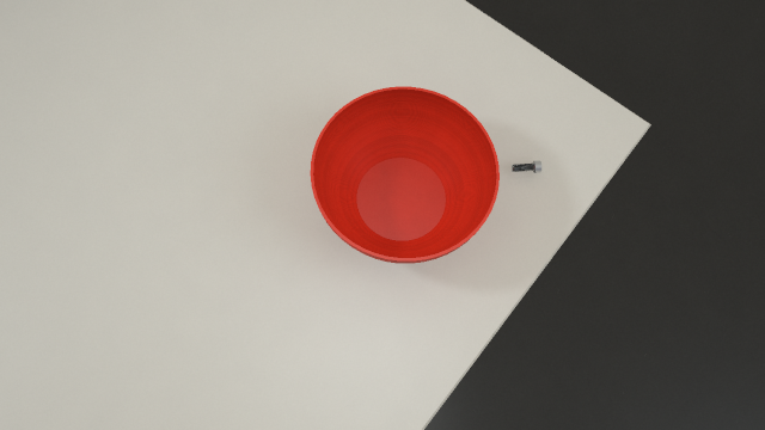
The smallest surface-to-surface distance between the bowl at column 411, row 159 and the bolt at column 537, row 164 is 5.0 centimeters.
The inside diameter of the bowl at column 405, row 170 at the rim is 16.8 centimeters.
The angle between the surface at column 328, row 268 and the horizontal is 0°.
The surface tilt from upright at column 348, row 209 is 41°.
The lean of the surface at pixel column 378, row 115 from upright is 26°.
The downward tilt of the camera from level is 70°.
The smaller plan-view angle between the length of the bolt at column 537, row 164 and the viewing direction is 81°.
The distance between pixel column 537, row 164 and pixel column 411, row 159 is 12.6 centimeters.
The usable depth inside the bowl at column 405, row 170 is 7.2 centimeters.
